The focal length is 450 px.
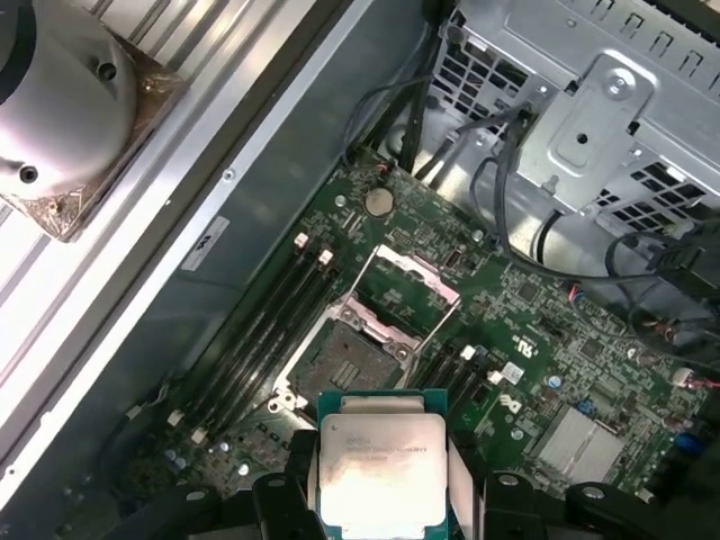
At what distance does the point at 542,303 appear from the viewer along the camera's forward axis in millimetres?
314

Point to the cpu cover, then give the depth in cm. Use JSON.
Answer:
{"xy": [403, 289], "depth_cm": 31.7}

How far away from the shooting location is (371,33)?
0.218 m

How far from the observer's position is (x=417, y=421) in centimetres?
15.4

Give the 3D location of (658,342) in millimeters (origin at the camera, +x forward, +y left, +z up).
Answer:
(306, -209, -47)

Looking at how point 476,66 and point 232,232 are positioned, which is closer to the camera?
point 232,232

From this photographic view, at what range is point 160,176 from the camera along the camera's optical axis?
0.352 metres

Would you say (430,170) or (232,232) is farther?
(430,170)

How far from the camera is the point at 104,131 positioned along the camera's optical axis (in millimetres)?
319

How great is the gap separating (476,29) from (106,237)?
303mm

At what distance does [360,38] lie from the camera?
20.3 centimetres

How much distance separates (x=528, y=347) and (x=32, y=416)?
28.3cm

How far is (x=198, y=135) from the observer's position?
0.354 metres

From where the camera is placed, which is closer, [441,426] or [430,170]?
[441,426]

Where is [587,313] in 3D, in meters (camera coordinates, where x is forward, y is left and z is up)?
(0.313, -0.162, -0.027)

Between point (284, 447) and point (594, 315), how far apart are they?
0.235 metres

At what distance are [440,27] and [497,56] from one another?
43mm

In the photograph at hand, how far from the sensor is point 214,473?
310 mm
